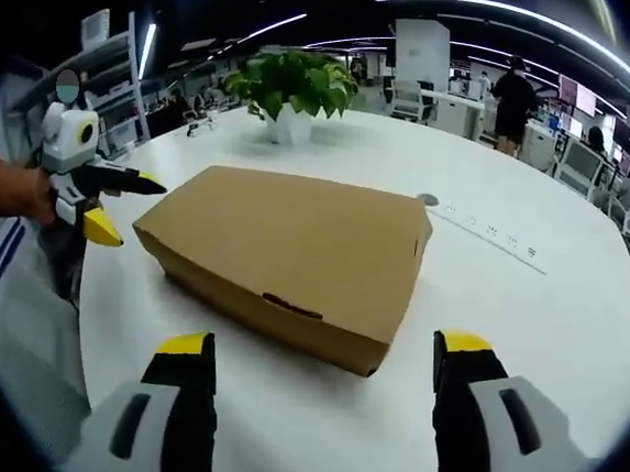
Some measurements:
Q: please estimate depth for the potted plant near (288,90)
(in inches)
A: around 19.7 in
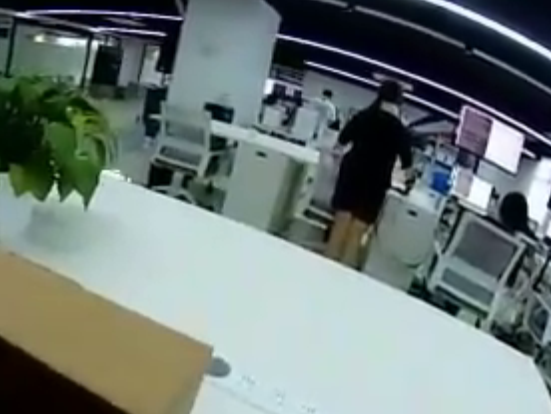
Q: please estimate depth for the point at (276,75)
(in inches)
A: around 248.3 in
